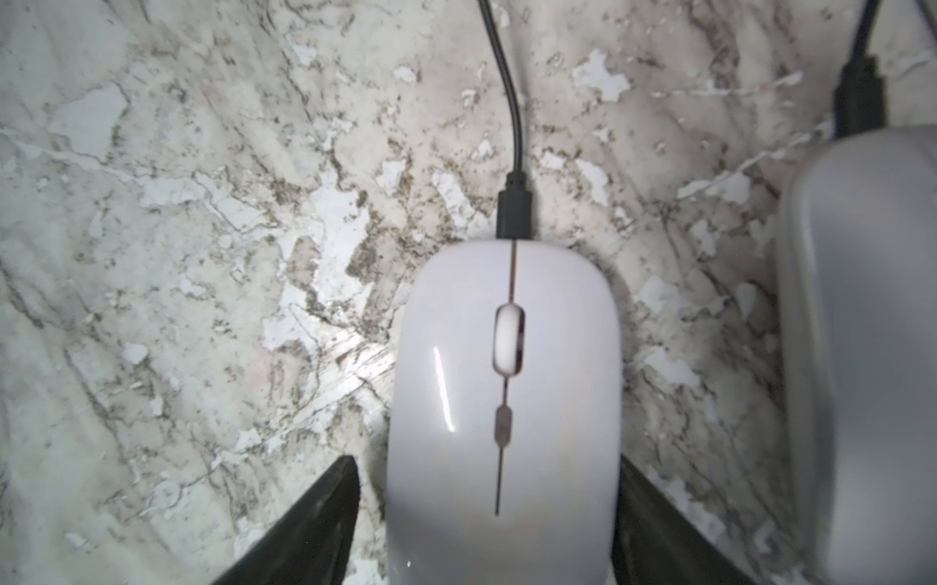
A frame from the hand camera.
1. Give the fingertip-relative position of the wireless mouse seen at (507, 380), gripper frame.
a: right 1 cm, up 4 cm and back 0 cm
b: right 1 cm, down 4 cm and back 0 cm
a
